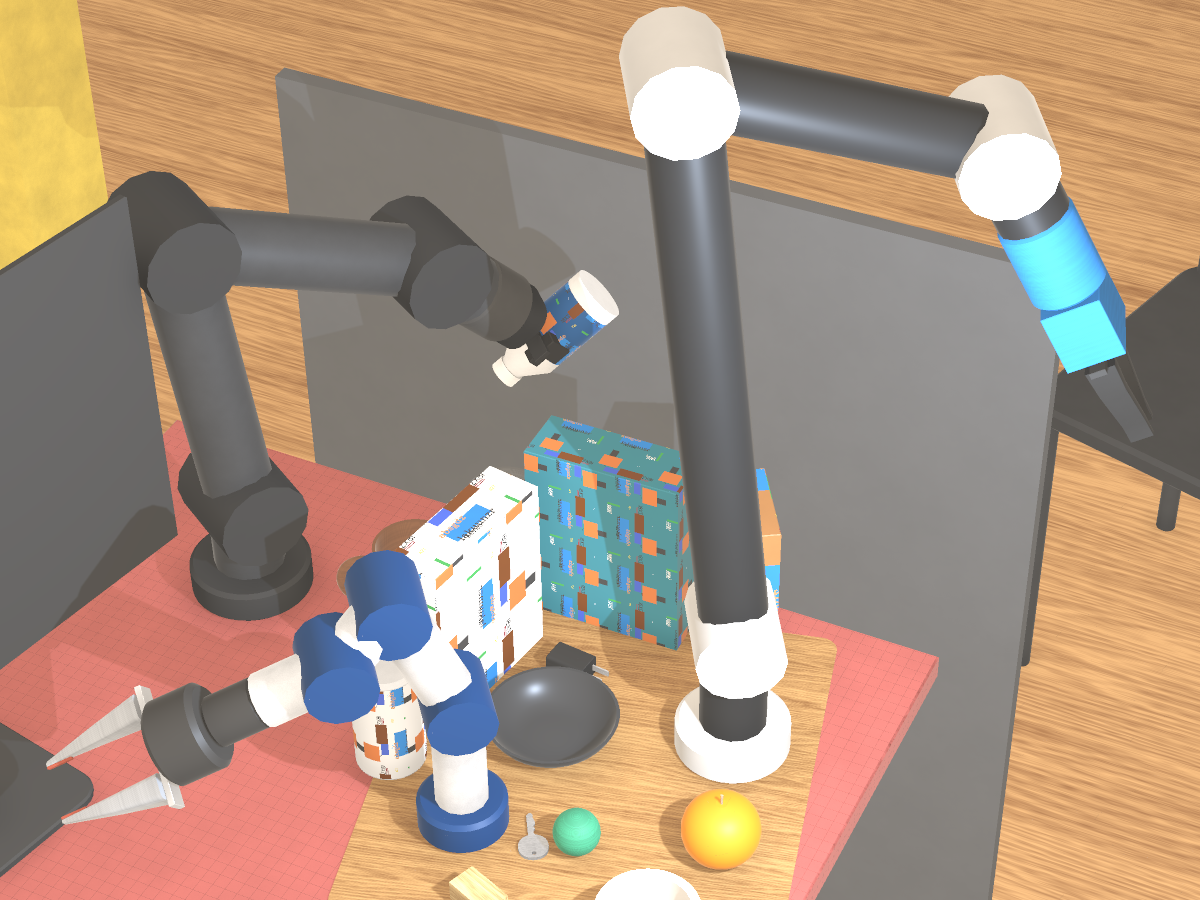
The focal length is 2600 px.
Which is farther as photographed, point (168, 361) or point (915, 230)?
point (915, 230)

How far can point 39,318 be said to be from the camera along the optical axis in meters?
2.18

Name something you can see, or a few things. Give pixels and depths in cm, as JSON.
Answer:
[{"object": "ball", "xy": [576, 832], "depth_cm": 227.8}, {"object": "box", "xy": [484, 570], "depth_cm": 237.7}]

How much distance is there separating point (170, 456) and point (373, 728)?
0.54 m

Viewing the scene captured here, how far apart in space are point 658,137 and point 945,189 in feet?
8.82

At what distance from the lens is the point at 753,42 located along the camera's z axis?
16.246ft

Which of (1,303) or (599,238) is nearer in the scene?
(1,303)

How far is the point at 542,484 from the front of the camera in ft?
8.04

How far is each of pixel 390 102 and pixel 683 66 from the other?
3.021ft

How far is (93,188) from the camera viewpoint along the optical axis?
10.919 feet

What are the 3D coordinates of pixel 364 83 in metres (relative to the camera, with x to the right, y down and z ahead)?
(-0.440, -0.685, 4.852)

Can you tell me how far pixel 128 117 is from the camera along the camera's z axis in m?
4.77

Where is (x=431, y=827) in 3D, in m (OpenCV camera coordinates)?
(-0.149, 0.334, 2.298)

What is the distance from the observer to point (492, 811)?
2301 millimetres

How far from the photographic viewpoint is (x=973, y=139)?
202.8cm

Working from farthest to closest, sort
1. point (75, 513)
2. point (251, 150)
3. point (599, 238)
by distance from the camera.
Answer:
point (251, 150)
point (599, 238)
point (75, 513)

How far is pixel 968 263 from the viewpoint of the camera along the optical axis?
2.55 metres

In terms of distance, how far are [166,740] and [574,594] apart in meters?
0.52
